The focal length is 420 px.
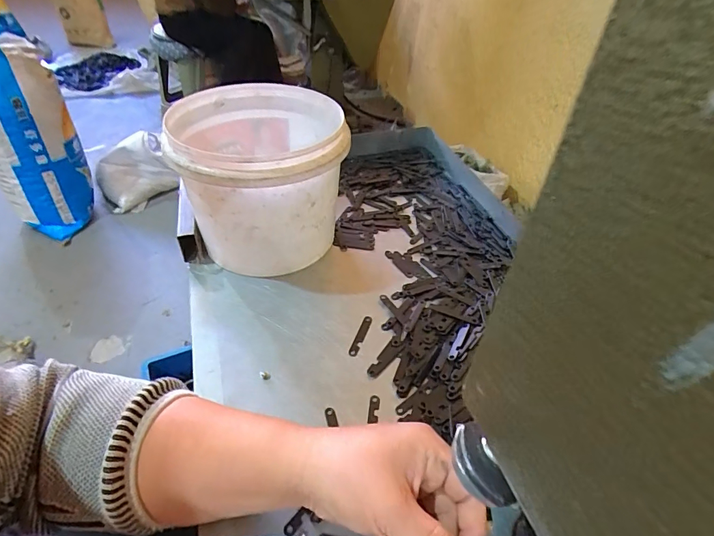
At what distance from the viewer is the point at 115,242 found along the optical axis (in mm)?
1747

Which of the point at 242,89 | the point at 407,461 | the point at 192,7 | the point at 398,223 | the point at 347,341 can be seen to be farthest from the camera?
the point at 192,7

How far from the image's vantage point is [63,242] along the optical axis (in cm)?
166.8

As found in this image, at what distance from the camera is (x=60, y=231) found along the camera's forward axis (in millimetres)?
1688

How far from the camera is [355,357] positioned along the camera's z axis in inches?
16.00

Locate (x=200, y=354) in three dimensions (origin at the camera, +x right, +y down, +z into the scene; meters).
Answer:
(-0.151, 0.083, 0.406)

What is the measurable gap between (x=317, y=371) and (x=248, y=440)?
0.443 ft

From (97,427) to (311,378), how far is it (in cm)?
17.1

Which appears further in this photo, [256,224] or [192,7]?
[192,7]

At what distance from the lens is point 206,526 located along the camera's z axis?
11.60 inches

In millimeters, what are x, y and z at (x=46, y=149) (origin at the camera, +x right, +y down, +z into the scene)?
(-1127, -429, 1522)

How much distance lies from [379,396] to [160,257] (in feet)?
5.243

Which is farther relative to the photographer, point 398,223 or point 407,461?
point 398,223

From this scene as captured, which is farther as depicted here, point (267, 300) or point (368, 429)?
point (267, 300)

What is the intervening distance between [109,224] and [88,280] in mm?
295

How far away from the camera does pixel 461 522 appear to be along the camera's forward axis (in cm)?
24.6

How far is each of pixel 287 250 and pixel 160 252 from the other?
1478mm

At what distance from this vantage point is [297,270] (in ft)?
1.594

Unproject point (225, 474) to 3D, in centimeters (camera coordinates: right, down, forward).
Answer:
(-8.1, 12.8, 26.2)

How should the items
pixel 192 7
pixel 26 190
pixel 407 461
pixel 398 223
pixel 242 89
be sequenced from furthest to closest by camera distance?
pixel 192 7 > pixel 26 190 > pixel 398 223 > pixel 242 89 > pixel 407 461

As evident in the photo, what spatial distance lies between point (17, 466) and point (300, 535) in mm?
185

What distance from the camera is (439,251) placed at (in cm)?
52.3

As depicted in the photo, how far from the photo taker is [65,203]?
1.665 m
